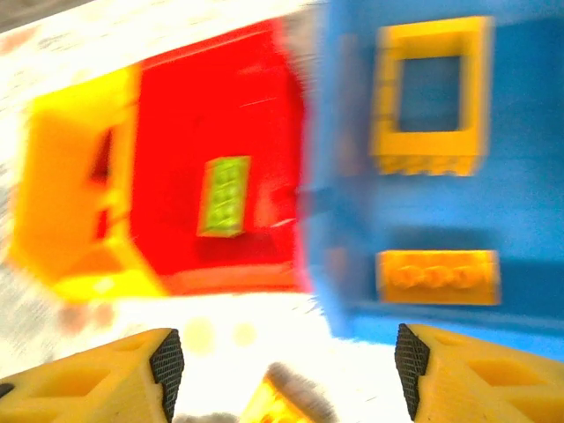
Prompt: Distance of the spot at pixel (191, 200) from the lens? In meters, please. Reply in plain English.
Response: The spot at pixel (191, 200) is at a depth of 0.293 meters.

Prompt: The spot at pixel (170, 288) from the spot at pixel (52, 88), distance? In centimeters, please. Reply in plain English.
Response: In the real scene, the spot at pixel (170, 288) and the spot at pixel (52, 88) are separated by 33.8 centimeters, point to point.

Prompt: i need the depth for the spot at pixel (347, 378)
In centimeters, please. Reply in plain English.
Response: The distance from the camera to the spot at pixel (347, 378) is 23.7 centimeters.

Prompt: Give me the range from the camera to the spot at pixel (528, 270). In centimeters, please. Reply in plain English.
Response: The spot at pixel (528, 270) appears at a camera distance of 21.0 centimeters.

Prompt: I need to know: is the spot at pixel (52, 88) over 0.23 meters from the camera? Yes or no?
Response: Yes

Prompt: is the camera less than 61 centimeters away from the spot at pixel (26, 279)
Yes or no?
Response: Yes

